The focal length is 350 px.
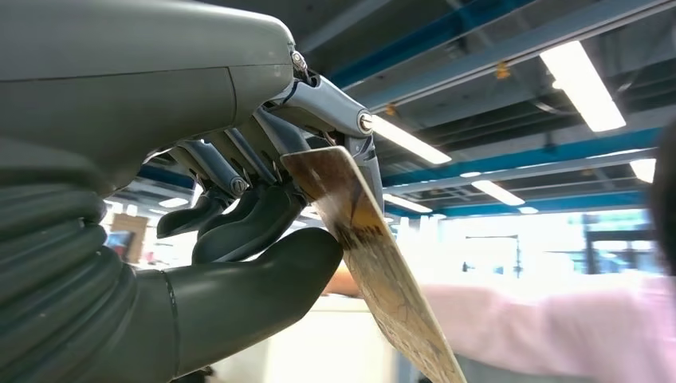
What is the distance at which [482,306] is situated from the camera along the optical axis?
1.561 feet

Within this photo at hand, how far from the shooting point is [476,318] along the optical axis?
1.553ft

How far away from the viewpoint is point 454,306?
47.9 centimetres
